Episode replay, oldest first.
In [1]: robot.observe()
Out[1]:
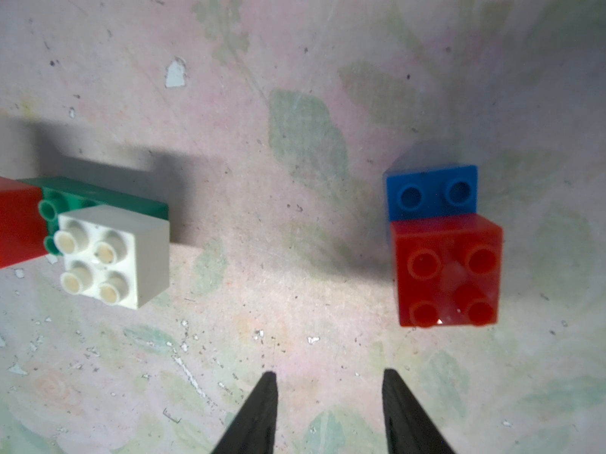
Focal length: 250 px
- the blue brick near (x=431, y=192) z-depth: 0.089 meters
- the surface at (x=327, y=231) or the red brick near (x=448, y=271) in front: the red brick near (x=448, y=271)
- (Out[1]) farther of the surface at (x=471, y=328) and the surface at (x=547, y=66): the surface at (x=471, y=328)
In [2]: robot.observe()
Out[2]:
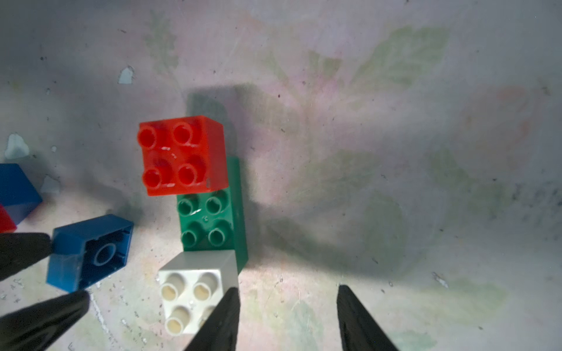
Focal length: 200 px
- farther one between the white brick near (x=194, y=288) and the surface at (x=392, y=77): the surface at (x=392, y=77)
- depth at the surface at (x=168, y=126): 0.086 meters
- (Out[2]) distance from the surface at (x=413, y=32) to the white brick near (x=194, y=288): 0.163 meters
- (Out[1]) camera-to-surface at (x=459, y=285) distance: 0.078 meters
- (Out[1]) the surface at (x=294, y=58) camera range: 0.109 meters
